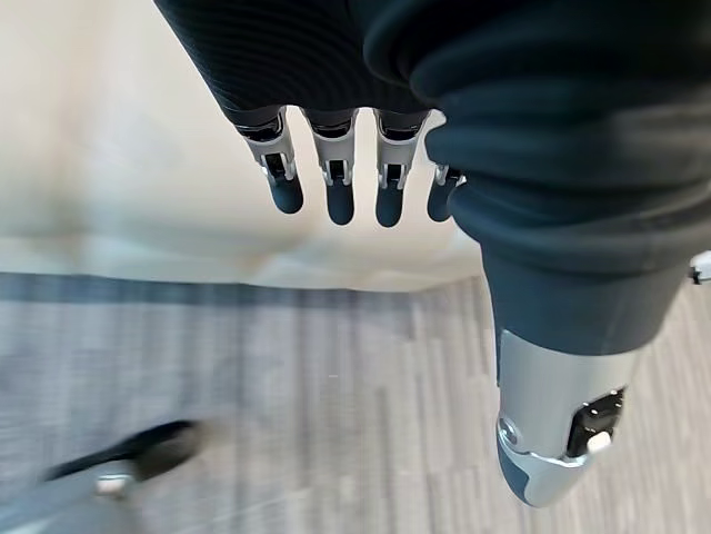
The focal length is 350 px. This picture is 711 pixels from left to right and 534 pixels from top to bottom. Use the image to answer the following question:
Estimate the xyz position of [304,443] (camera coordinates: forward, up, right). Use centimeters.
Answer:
(64.7, -29.0, -11.2)

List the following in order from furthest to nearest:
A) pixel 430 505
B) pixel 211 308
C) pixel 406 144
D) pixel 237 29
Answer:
pixel 430 505 > pixel 211 308 > pixel 406 144 > pixel 237 29

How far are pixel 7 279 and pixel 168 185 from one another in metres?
0.379

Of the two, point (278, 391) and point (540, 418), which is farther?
point (278, 391)

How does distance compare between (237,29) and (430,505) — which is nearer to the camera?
(237,29)

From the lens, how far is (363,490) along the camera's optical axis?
2.309 feet

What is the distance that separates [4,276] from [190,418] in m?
0.312

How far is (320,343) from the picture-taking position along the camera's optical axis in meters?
0.705

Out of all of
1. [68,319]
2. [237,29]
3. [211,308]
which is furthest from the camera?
[211,308]

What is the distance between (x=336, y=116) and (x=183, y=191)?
0.203m

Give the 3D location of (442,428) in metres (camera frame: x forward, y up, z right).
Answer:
(0.861, -0.350, 0.193)

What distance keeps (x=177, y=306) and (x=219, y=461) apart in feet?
0.846

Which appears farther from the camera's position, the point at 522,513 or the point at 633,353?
the point at 522,513

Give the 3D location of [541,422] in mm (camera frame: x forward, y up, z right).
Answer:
(68, -26, 35)

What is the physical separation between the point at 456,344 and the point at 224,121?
0.827m

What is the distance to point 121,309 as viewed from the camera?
521mm

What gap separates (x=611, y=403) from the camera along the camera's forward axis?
0.062m

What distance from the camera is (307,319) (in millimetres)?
698

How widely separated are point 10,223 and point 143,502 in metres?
0.417

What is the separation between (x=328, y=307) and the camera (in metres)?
0.732

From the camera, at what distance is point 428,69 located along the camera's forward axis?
52 mm

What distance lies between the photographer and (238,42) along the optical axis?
0.213 ft

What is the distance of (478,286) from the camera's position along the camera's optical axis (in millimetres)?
1061
